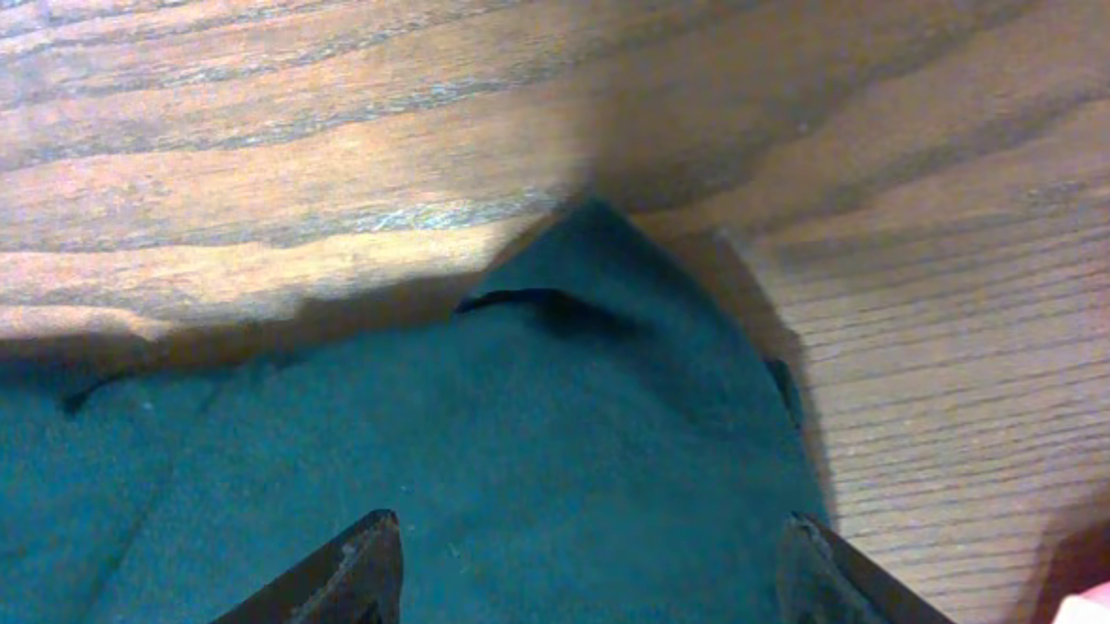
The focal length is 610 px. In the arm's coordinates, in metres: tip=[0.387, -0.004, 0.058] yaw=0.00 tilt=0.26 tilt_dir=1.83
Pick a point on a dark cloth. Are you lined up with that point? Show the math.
Dark cloth: pixel (568, 425)
Going straight down, the gripper lands at: (607, 432)
Gap right in the picture ≈ -0.010 m
Gap up in the picture ≈ 0.001 m
Picture right, in the arm's axes = (cos(yaw), sin(yaw)) = (cos(0.00), sin(0.00)) = (1.000, 0.000)
Picture up, in the arm's axes = (-sin(yaw), cos(yaw)) = (0.000, 1.000)
Move = gap right × picture right + gap up × picture up = -0.010 × (1.000, 0.000) + 0.001 × (0.000, 1.000) = (-0.010, 0.001) m
New position = tip + move = (0.387, -0.004) + (-0.010, 0.001) = (0.377, -0.003) m
Distance to move = √((-0.010)² + 0.001²) = 0.010 m
Lined up (within 0.02 m)? 0.010 < 0.02, so yes
